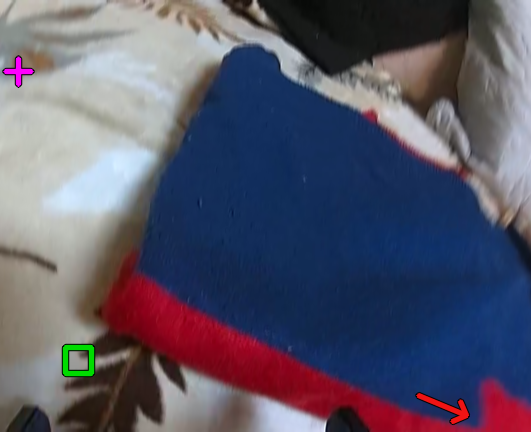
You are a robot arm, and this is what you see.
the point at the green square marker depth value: 11 cm
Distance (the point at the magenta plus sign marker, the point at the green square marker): 17 cm
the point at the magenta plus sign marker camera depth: 18 cm
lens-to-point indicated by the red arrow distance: 17 cm
